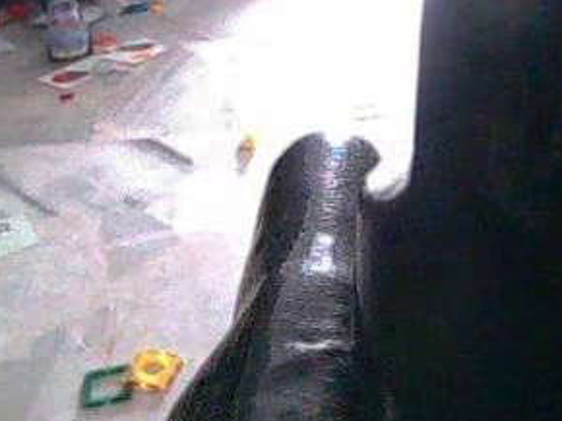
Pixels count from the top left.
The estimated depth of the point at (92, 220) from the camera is 130 centimetres.
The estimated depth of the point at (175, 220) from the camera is 127 centimetres.
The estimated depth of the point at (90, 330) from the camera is 110 centimetres.
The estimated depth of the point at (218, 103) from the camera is 158 centimetres.
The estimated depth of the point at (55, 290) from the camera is 117 centimetres.
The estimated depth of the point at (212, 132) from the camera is 149 centimetres.
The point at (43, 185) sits 141 centimetres from the camera.
